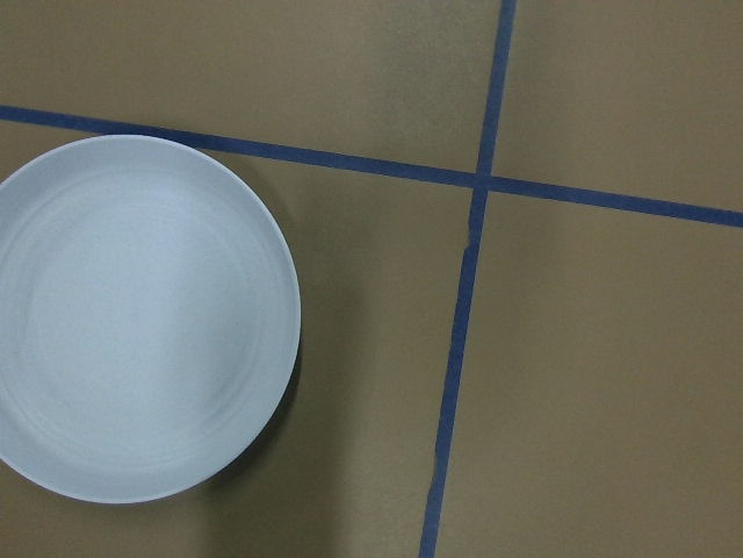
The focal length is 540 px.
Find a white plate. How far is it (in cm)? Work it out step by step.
Location: (151, 291)
Endpoints: (149, 137), (149, 499)
Size in the image = 499 - 137 = 362 px
Actual size ≈ 22.5 cm
Distance from the camera = focal length * actual size / size in the image = 540 * 22.5 / 362 = 33.6 cm
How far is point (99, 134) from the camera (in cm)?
36.8
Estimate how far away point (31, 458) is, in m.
0.33
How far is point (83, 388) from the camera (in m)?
0.35
